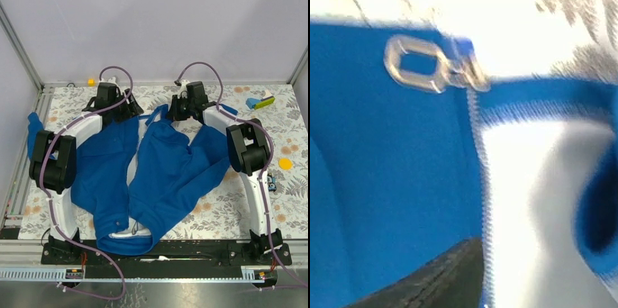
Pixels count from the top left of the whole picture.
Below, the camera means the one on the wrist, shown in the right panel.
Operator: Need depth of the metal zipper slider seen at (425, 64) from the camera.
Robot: 0.222 m
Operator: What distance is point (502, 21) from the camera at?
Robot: 0.236 m
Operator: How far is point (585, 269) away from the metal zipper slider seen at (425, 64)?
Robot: 0.130 m
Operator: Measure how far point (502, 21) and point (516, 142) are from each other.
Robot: 0.057 m
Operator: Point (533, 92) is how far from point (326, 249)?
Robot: 0.114 m
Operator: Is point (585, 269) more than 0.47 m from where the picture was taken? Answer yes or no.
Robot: no
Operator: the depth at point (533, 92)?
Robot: 0.237 m
